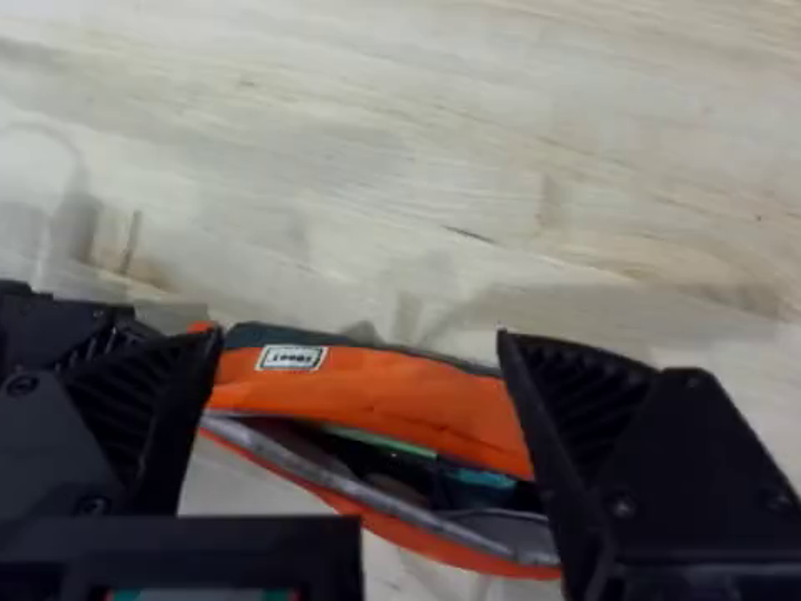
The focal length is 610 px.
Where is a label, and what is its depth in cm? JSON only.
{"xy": [297, 358], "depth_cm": 33.0}
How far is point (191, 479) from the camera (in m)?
0.39
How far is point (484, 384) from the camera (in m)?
0.30
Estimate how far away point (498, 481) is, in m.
0.30
